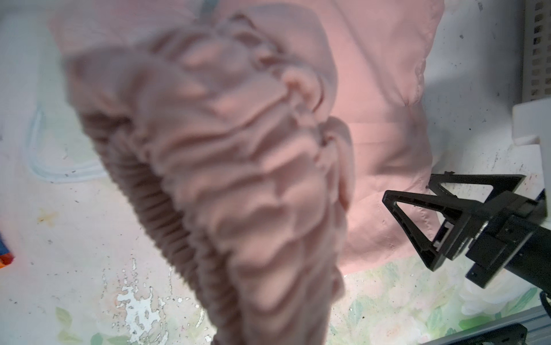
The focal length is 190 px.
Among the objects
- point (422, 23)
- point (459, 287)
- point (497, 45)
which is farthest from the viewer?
point (459, 287)

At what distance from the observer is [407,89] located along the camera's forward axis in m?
0.23

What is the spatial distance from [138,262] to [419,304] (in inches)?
17.96

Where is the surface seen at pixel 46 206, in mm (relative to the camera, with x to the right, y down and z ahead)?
(-255, 19, 221)

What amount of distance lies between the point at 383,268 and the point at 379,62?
10.73 inches

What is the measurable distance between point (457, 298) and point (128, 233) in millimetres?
542

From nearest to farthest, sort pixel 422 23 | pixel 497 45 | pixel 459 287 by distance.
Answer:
pixel 422 23
pixel 497 45
pixel 459 287

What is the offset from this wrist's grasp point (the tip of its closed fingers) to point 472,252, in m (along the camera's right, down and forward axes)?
(0.170, -0.001, 0.066)

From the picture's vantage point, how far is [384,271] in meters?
0.31

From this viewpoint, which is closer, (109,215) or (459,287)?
(109,215)

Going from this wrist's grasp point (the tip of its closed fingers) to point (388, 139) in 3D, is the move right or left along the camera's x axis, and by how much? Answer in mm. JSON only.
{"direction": "right", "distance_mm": 149}

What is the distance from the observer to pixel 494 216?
0.15 metres

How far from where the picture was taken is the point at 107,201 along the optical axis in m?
0.23

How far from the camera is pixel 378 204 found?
0.25 meters

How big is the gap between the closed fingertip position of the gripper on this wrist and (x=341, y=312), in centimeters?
29.3

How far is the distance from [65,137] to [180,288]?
215mm

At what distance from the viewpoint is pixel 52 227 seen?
8.99 inches

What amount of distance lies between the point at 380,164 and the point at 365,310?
0.23m

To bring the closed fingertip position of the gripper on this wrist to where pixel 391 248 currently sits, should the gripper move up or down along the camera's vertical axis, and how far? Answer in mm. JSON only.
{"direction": "down", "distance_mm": 29}

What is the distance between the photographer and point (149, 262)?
25.5 cm

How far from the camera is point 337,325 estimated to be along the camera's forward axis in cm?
32.6

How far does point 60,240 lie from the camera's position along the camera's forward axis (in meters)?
0.23

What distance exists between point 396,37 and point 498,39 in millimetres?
142

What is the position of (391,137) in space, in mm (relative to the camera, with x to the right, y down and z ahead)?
(153, -58, 238)

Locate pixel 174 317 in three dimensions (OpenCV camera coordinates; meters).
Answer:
(-0.137, 0.177, 0.283)

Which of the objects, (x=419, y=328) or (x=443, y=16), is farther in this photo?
(x=419, y=328)

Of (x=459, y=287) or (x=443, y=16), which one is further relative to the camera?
(x=459, y=287)
